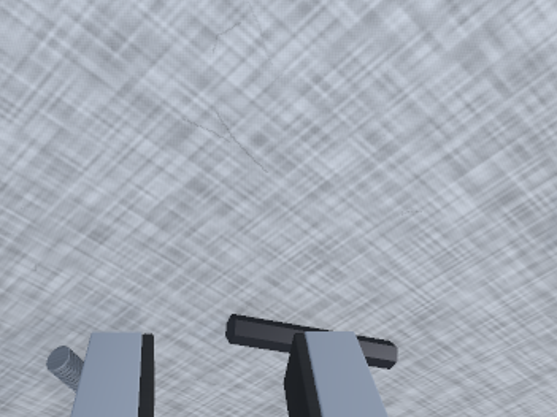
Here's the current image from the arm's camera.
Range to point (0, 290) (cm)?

It's about 14.4 cm away.

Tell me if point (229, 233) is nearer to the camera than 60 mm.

no

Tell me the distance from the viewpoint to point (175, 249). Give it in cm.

Depth: 14.3 cm.

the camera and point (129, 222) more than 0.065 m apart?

yes

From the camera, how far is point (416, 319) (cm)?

Estimated at 17.4 cm.

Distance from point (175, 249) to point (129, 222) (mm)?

Close to 14 mm.

